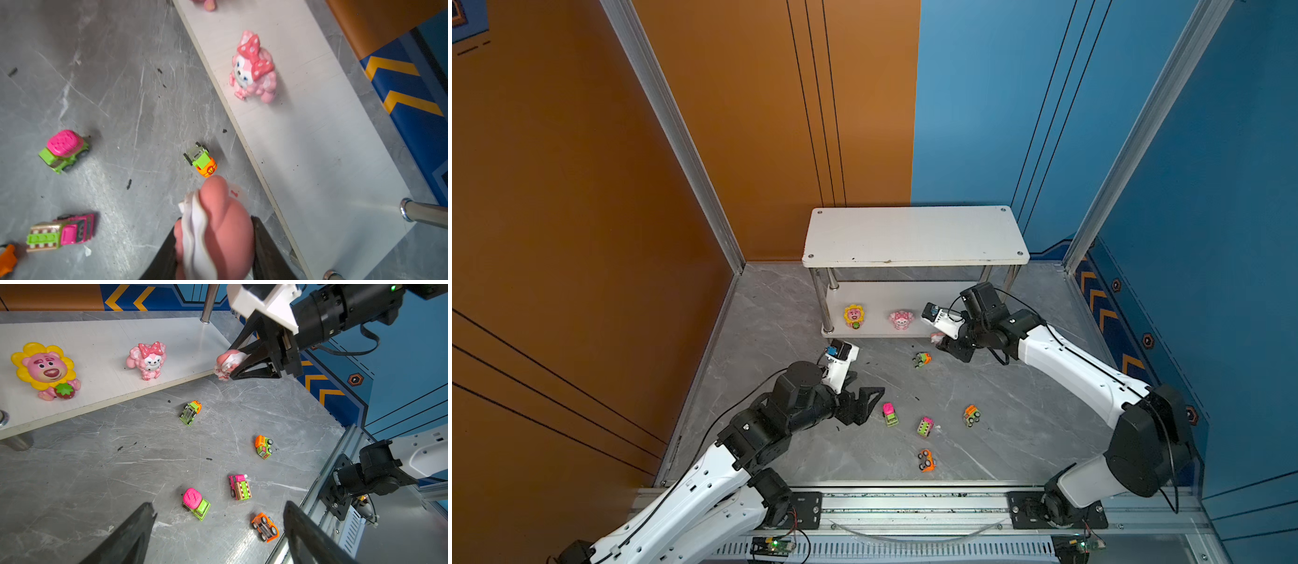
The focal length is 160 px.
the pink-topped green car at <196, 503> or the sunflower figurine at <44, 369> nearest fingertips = pink-topped green car
